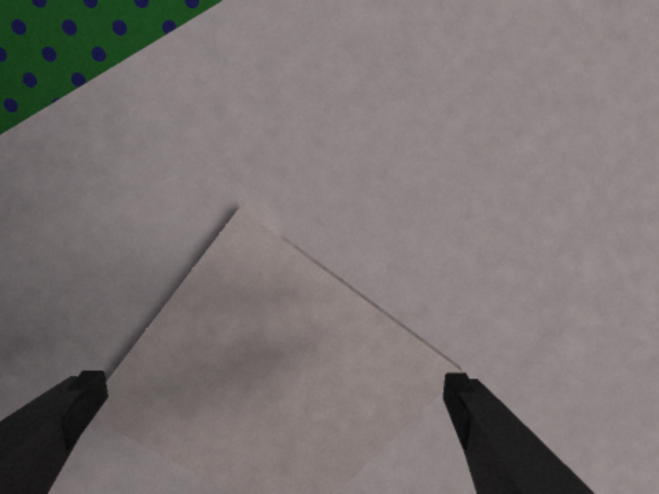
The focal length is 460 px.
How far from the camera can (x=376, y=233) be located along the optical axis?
0.510 ft

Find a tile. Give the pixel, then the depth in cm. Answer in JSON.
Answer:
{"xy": [271, 371], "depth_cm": 16.8}

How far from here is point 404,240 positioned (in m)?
0.156

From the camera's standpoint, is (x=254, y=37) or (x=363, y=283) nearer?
(x=254, y=37)

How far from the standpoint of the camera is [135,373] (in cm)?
16.7

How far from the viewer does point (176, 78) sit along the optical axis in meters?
0.139

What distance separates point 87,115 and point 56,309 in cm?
6.8

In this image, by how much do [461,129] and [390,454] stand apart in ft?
0.423

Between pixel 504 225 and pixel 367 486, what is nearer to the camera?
pixel 504 225

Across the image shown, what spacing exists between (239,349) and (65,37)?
110mm

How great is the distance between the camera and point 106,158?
14.6cm

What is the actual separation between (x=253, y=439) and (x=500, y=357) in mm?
99

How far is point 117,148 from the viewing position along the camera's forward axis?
145mm

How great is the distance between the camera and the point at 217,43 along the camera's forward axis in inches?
5.34

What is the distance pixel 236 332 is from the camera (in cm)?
16.3

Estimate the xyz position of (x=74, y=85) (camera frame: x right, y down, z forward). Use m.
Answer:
(-0.076, -0.048, 0.139)

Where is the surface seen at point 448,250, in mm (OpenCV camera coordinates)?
(41, 1, 158)

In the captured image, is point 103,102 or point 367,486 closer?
point 103,102
